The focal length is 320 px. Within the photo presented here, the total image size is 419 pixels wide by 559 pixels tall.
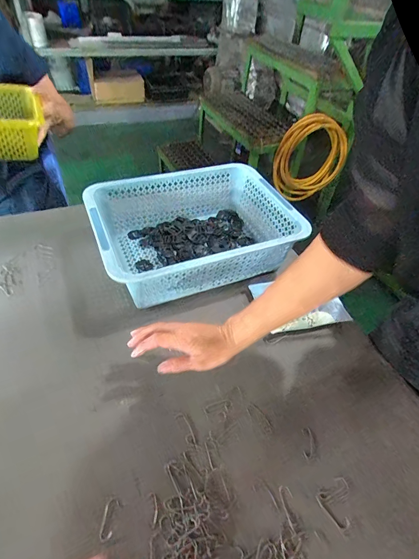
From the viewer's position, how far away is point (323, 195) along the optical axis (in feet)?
5.622

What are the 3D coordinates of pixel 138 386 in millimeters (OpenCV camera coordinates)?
(-110, 165, 497)

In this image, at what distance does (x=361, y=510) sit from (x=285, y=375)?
0.195m

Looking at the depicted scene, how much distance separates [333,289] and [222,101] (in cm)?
234.9

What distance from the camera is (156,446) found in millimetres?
443

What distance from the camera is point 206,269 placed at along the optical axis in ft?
1.910

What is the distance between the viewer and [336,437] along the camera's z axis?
47.7cm

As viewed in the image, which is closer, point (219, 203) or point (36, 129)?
point (36, 129)

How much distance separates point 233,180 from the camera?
0.801m

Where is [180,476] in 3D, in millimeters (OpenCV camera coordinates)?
(-37, 256, 419)

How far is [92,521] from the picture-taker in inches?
15.17

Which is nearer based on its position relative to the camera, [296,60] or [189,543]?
[189,543]

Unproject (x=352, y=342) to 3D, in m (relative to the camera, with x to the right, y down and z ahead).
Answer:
(0.258, 0.113, 0.580)

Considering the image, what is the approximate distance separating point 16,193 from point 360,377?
1.101 metres

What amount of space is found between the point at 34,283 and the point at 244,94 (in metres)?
2.378

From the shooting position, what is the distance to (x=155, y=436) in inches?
17.75

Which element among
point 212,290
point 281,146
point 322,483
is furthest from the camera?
point 281,146

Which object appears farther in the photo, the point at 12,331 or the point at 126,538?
the point at 12,331

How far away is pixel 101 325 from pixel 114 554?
323 millimetres

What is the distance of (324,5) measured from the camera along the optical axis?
2.042 meters

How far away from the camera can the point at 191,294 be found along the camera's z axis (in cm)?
63.2

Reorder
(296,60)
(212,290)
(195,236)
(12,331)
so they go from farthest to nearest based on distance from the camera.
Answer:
(296,60) → (195,236) → (212,290) → (12,331)

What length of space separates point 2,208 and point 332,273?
38.22 inches
